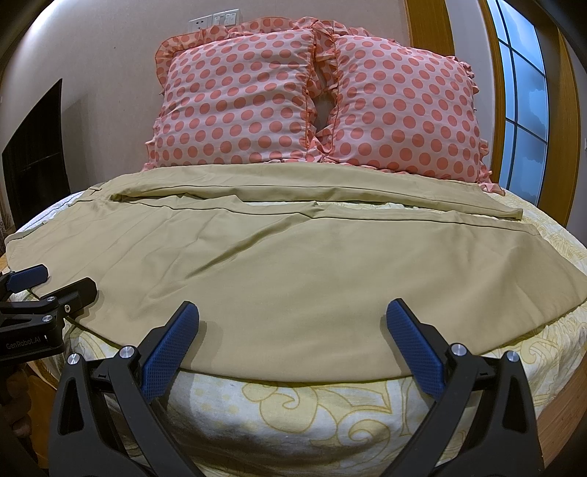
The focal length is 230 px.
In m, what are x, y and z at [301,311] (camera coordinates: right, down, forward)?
(0.004, 0.041, 0.121)

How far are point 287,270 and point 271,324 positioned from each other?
4.5 centimetres

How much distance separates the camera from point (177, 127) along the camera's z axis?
43.9 centimetres

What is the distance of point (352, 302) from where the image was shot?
0.418ft

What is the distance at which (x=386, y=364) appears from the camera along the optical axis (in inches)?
3.50

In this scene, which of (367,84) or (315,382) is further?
(367,84)

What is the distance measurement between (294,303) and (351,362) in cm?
4.8

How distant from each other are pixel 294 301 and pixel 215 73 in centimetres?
54.2

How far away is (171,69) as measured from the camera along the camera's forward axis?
41.7cm

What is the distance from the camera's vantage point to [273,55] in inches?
15.33

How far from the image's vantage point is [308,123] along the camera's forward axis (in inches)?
16.70

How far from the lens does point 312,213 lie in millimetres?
218

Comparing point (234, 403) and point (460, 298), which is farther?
point (460, 298)

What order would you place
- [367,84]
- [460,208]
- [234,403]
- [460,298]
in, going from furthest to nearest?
[367,84], [460,208], [460,298], [234,403]

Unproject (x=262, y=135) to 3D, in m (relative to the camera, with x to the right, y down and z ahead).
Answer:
(-0.062, -0.208, 0.419)

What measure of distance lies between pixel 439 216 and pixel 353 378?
22.0 centimetres

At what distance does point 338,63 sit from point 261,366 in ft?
1.87

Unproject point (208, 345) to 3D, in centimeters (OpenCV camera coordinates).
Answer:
(-4.3, 5.4, 9.9)

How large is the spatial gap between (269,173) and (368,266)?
20.9 cm

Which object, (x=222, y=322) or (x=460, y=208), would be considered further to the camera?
(x=460, y=208)

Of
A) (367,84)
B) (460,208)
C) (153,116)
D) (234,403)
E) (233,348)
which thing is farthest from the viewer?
(153,116)

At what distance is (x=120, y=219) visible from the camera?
0.21 meters

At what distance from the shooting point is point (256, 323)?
0.11 metres
